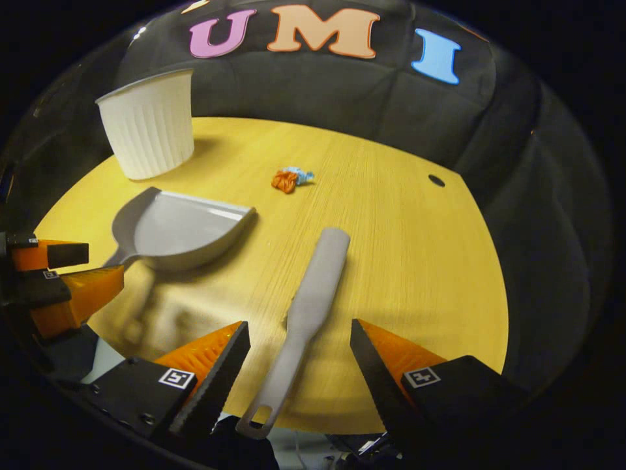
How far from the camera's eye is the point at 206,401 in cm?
5.4

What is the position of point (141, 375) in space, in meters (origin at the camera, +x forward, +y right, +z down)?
(0.047, -0.070, 0.064)

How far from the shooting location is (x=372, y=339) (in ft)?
0.358

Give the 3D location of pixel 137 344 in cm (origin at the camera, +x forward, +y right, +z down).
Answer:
(13.6, -18.0, 12.3)

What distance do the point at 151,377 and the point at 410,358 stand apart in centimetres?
12.3

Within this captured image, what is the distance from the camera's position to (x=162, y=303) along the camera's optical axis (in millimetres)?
175

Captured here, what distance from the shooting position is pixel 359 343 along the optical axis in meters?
0.122

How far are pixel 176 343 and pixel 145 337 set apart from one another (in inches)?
1.55

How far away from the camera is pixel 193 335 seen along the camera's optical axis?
0.161m

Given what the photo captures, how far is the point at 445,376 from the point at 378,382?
3.7 centimetres

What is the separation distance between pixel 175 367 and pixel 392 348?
0.114 meters

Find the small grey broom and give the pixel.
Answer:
[308,307]

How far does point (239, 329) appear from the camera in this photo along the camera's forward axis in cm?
11.4

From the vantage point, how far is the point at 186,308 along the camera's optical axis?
179 mm

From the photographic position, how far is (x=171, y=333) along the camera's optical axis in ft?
0.514
